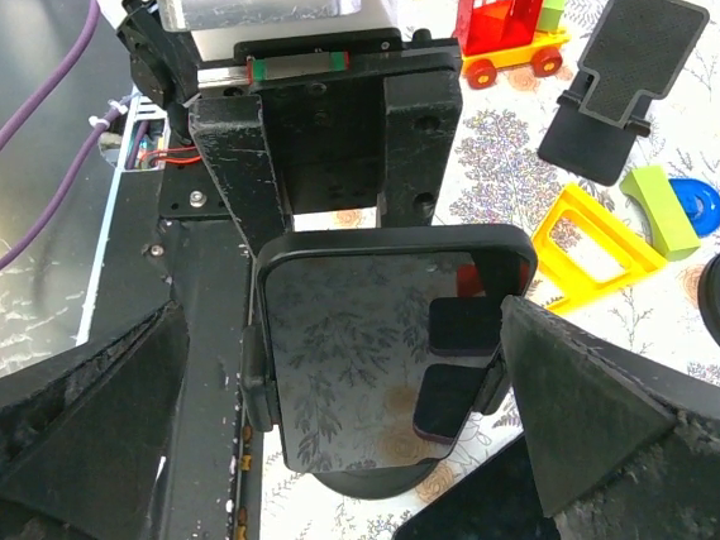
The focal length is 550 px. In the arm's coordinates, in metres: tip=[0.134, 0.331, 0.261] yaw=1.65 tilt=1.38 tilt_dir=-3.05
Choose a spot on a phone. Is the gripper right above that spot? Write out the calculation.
Phone: pixel (380, 328)
Going straight down, the gripper lands at: (343, 309)
Gap right in the picture ≈ 0.010 m
Gap up in the picture ≈ -0.005 m
Picture right, in the arm's axes = (cos(yaw), sin(yaw)) = (cos(1.65), sin(1.65)) = (-0.079, 0.997)
Picture up, in the arm's axes = (-sin(yaw), cos(yaw)) = (-0.997, -0.079)
Move = gap right × picture right + gap up × picture up = 0.010 × (-0.079, 0.997) + (-0.005) × (-0.997, -0.079) = (0.004, 0.010) m
Goal = tip + move = (0.134, 0.331) + (0.004, 0.010) = (0.138, 0.341) m
Length of the move = √(0.004² + 0.010²) = 0.011 m
Lined up (within 0.02 m)? 0.011 < 0.02, so yes
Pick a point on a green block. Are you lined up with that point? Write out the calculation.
Green block: pixel (644, 185)
Going straight down, the gripper lands at: (343, 309)
Gap right in the picture ≈ 0.224 m
Gap up in the picture ≈ 0.192 m
Picture right, in the arm's axes = (cos(yaw), sin(yaw)) = (cos(1.65), sin(1.65)) = (-0.079, 0.997)
Picture up, in the arm's axes = (-sin(yaw), cos(yaw)) = (-0.997, -0.079)
Move = gap right × picture right + gap up × picture up = 0.224 × (-0.079, 0.997) + 0.192 × (-0.997, -0.079) = (-0.209, 0.208) m
Goal = tip + move = (0.134, 0.331) + (-0.209, 0.208) = (-0.075, 0.539) m
Length of the move = √((-0.209)² + 0.208²) = 0.295 m
Lined up (within 0.02 m)? 0.295 ≥ 0.02, so no
